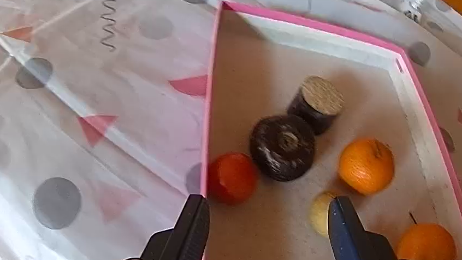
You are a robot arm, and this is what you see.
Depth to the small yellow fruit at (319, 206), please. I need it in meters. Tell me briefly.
About 0.187m from the camera.
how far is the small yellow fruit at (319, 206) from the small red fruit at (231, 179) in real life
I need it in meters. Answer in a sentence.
I get 0.054m.
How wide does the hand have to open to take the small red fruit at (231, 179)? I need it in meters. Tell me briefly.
Just about 0.027m.
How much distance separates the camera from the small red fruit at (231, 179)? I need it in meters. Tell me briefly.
Depth: 0.174m.
